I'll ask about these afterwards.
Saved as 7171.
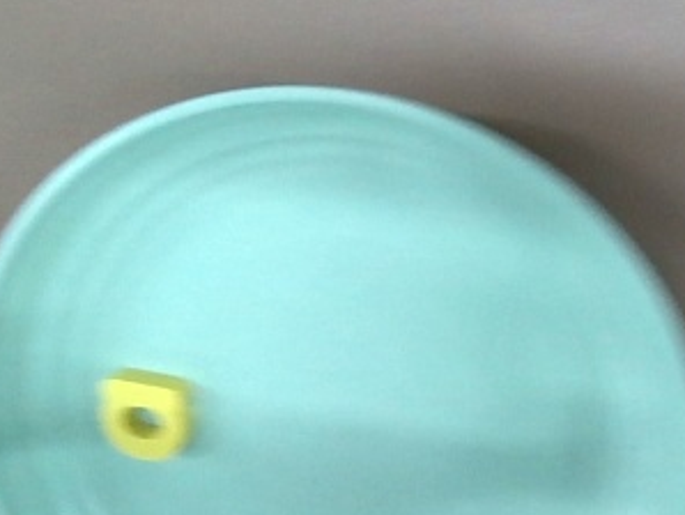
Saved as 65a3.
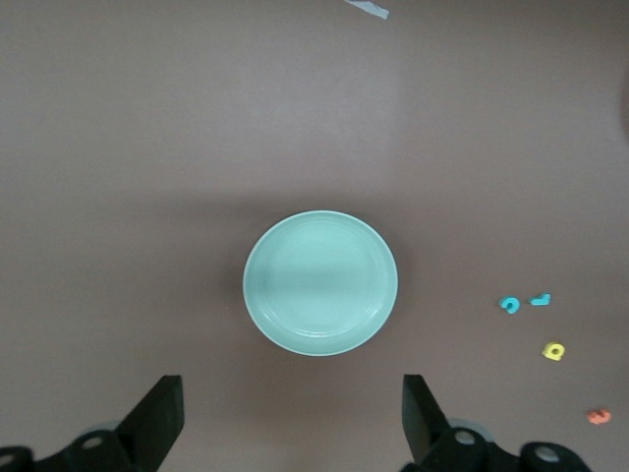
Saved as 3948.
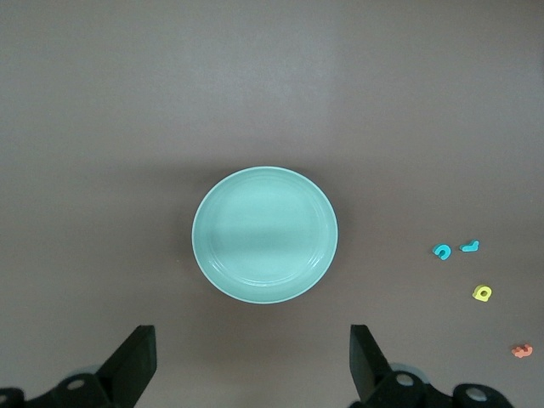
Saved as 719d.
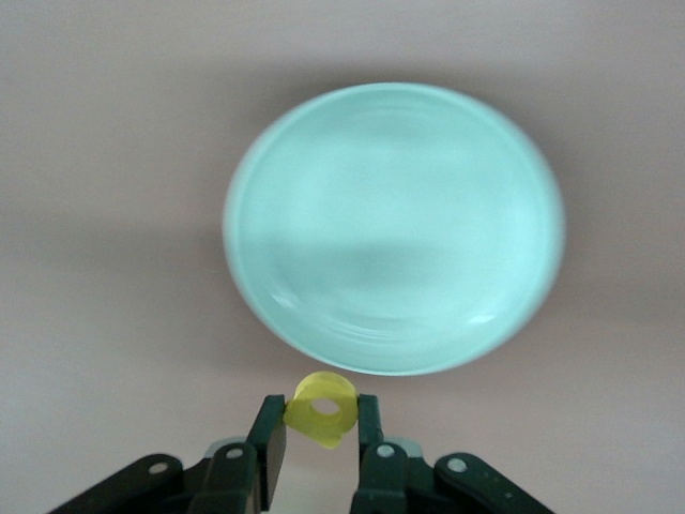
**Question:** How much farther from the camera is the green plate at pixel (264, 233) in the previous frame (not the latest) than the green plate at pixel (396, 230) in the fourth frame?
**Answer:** 19.9 cm

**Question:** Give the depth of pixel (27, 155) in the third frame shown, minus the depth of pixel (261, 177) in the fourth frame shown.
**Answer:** 17.2 cm

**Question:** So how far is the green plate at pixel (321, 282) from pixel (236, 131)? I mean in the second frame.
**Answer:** 22.3 cm

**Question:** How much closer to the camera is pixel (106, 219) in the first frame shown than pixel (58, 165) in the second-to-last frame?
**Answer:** 17.9 cm

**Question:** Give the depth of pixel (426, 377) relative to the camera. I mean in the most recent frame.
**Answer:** 33.5 cm

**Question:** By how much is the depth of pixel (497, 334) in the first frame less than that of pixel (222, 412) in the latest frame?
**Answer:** 13.9 cm

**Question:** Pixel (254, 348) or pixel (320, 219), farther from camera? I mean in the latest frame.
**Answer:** pixel (254, 348)

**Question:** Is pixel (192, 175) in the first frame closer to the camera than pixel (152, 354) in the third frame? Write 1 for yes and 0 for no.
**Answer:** 0

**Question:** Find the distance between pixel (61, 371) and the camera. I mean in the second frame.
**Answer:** 52.3 cm

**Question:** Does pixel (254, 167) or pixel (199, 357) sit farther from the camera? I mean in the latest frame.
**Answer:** pixel (199, 357)

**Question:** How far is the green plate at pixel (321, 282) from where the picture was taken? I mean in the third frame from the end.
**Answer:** 51.3 cm

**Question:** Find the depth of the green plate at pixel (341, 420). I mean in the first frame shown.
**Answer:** 25.9 cm

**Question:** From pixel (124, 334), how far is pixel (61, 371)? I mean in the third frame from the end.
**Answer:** 10.6 cm

